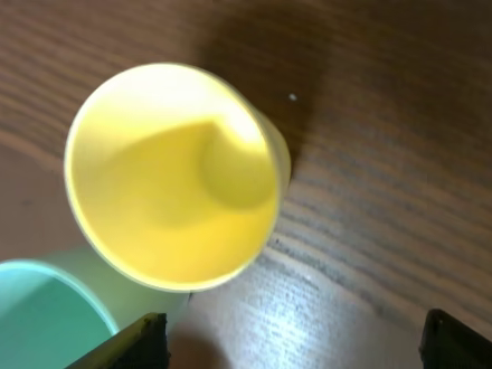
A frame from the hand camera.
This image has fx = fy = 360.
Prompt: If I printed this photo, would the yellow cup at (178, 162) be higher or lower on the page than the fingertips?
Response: Higher

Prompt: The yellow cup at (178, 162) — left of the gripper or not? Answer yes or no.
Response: Yes

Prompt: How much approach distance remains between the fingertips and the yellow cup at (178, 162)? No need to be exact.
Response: 4 in

